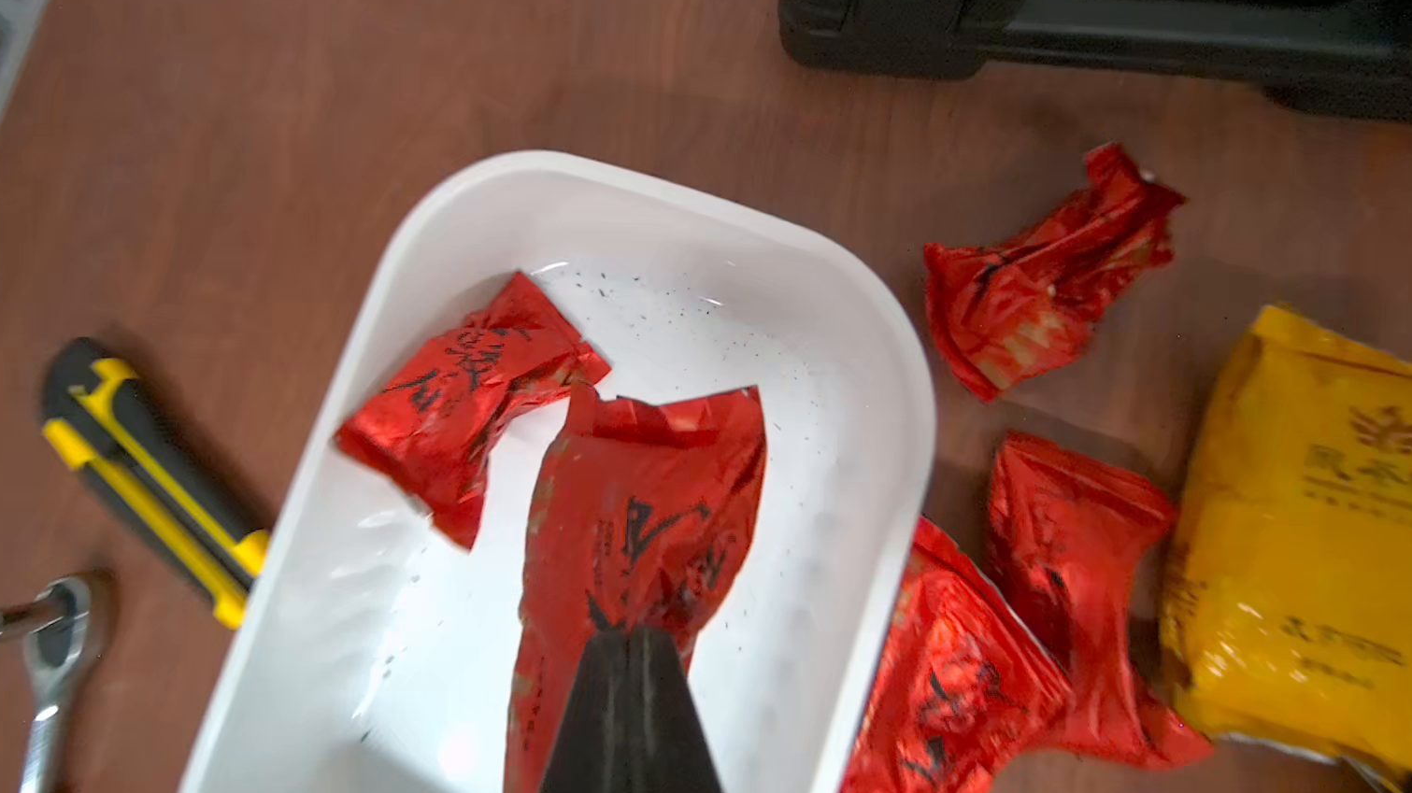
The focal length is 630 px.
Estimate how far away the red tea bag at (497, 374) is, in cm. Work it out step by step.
Real size ≈ 8.0 cm
Endpoints: (403, 491), (553, 306)
Size in pixels = √((553 - 403)² + (491 - 306)²) = 238 px
Distance from the camera = focal length × real size / size in pixels = 630 × 8.0 / 238 = 21.2 cm
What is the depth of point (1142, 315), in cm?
21.2
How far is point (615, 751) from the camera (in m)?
0.070
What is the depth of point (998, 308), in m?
0.198
